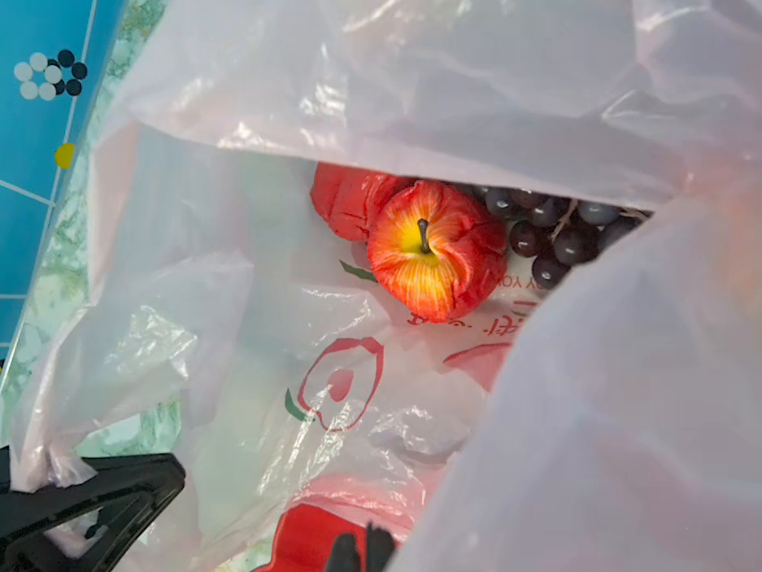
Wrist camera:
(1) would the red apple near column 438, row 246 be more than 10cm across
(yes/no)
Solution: No
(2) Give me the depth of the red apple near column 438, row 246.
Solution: 10.1in
